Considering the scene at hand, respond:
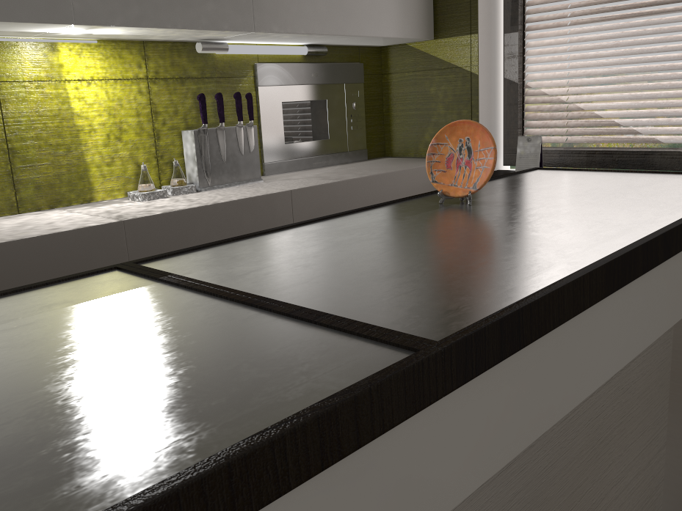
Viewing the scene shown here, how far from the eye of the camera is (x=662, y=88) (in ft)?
8.40

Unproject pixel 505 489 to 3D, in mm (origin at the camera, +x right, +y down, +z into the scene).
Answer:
(315, 449, 1253)

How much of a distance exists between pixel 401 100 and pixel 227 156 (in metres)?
1.12

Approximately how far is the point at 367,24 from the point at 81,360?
2272mm

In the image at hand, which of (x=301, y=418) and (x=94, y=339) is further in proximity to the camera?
(x=94, y=339)

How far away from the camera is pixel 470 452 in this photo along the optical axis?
731 mm

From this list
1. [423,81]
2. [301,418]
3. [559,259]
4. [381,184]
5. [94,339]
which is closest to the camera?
[301,418]

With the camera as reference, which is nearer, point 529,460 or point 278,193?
point 529,460

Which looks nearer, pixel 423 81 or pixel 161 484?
pixel 161 484

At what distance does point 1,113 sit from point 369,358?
1.82m

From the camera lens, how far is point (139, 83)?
7.64ft

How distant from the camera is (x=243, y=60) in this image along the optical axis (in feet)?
8.67

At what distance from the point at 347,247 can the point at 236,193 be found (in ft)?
4.02

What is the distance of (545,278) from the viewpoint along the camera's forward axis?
0.89 meters

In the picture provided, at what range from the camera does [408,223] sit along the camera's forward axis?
4.38 ft

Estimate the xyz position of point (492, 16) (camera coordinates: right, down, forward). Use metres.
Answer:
(0.68, -1.07, 2.92)

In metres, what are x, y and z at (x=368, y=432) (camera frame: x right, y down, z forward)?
(0.02, 0.16, 0.58)

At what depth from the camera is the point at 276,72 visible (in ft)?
9.04

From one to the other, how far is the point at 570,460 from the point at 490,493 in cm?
35

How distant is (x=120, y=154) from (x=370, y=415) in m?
1.97

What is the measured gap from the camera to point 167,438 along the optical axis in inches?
20.3

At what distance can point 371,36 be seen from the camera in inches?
106

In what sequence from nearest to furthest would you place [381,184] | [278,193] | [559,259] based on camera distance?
1. [559,259]
2. [278,193]
3. [381,184]
